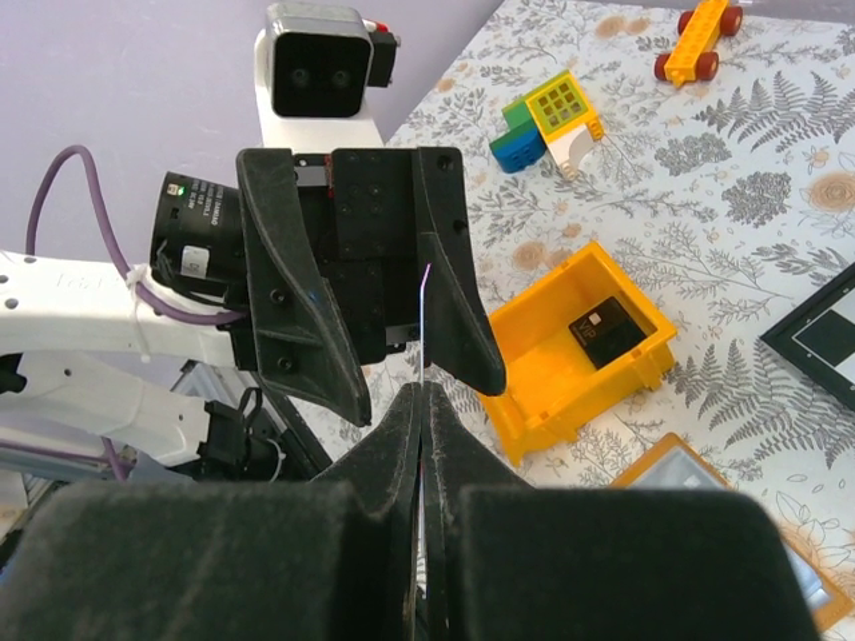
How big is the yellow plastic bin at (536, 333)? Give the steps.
Real size ≈ 17.8 cm
Edges: (486, 410), (647, 299)
Apparent size = sqrt((647 - 486)^2 + (410 - 299)^2) = 196 px
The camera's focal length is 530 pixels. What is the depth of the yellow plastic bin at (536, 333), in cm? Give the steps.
Distance = focal length * real size / apparent size = 530 * 17.8 / 196 = 48.1 cm
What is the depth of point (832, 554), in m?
0.359
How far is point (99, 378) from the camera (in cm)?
46.2
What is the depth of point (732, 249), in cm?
48.6
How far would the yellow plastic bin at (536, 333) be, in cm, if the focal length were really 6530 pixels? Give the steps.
Distance = focal length * real size / apparent size = 6530 * 17.8 / 196 = 593.0 cm
